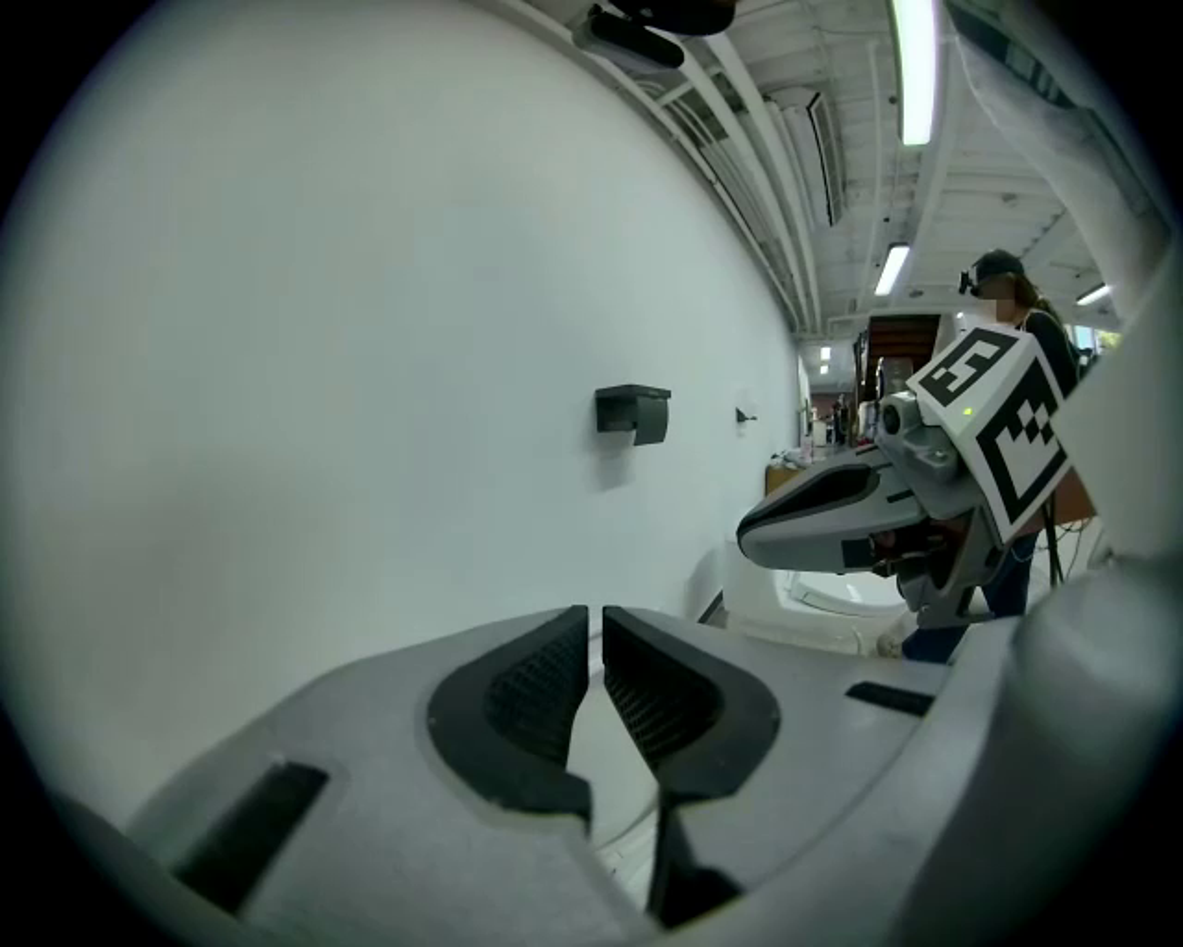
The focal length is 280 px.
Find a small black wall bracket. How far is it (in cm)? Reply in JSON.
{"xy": [636, 411], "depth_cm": 57.3}
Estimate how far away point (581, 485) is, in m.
0.614
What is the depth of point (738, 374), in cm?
139.5
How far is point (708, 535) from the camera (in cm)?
118.3
